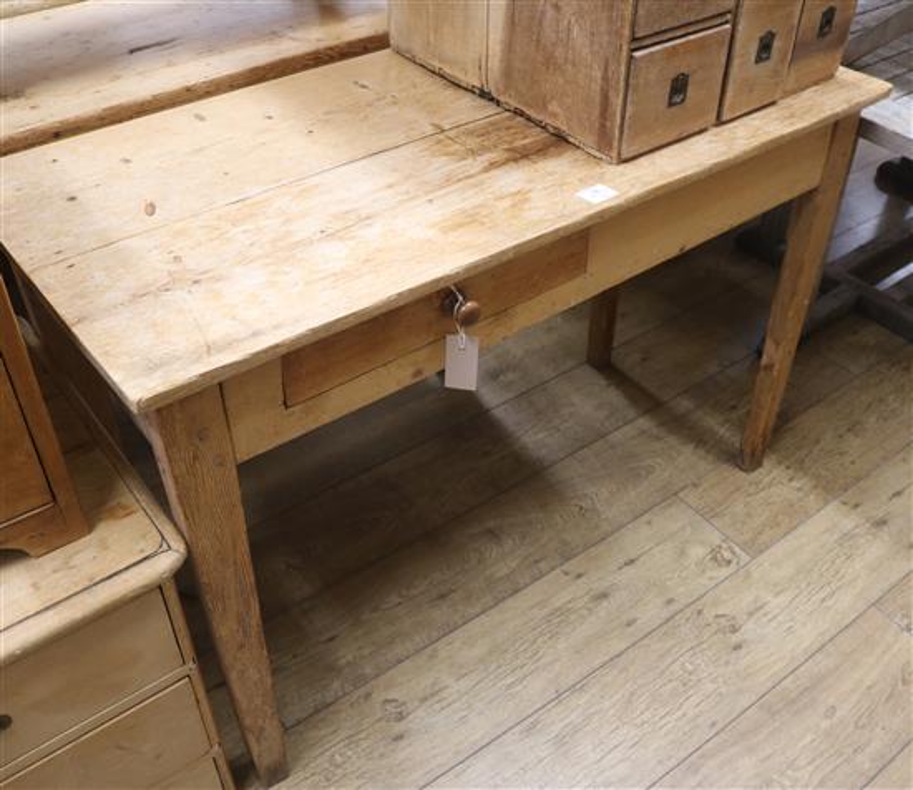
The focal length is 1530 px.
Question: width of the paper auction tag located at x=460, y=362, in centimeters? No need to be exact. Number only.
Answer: 4

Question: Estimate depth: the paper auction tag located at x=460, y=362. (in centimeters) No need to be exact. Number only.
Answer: 179

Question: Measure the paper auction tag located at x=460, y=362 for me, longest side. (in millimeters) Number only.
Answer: 66

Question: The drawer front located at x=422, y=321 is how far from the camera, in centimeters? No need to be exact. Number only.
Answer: 173

